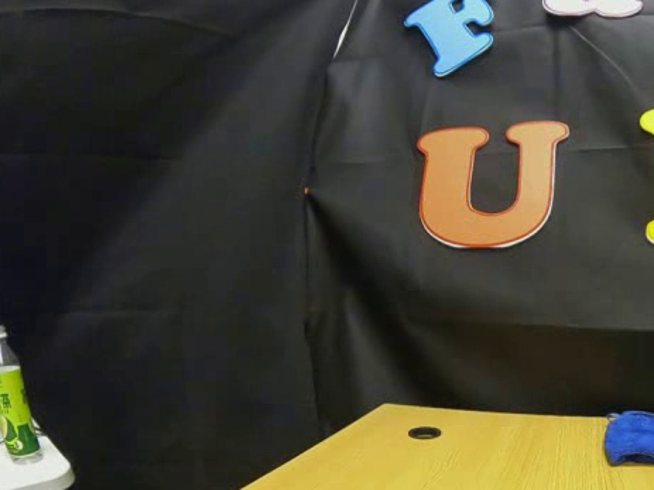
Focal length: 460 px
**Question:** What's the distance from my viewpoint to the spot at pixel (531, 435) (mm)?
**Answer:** Around 555 mm

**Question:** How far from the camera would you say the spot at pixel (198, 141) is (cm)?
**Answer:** Around 82 cm

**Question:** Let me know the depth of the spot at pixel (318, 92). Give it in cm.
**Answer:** Around 106 cm

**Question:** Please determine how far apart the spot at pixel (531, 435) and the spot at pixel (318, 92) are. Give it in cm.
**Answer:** Around 95 cm

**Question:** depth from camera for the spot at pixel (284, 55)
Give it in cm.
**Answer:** Around 98 cm

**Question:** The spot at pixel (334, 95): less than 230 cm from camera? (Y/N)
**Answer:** Y

